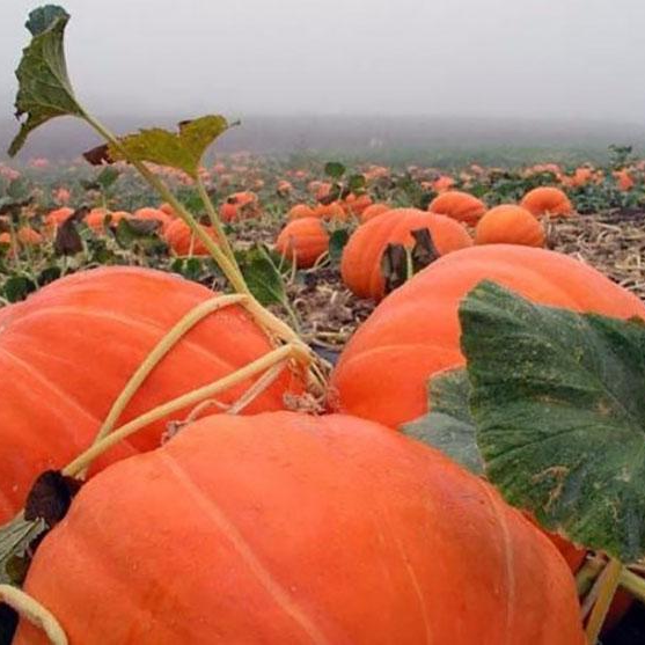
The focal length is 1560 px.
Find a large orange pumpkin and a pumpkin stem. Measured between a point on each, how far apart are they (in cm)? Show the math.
Large orange pumpkin: pixel (53, 396), depth ≈ 148.9 cm
Pumpkin stem: pixel (185, 402), depth ≈ 136.9 cm
Gap in the image plane ≈ 13.7 cm
Depth gap = 148.9 - 136.9 = 12.0 cm
Distance = √(gap in the image plane² + depth gap²) = √(13.7² + 12.0²) = 18.2 cm
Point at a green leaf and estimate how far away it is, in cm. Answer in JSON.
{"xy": [595, 416], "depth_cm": 116.5}
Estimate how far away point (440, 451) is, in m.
1.28
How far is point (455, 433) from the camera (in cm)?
130.7
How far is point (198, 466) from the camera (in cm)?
120.4
